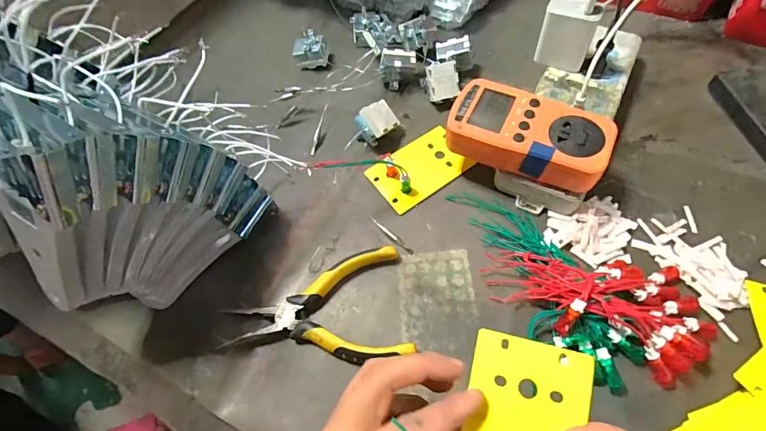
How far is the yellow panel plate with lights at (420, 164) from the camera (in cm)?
38.3
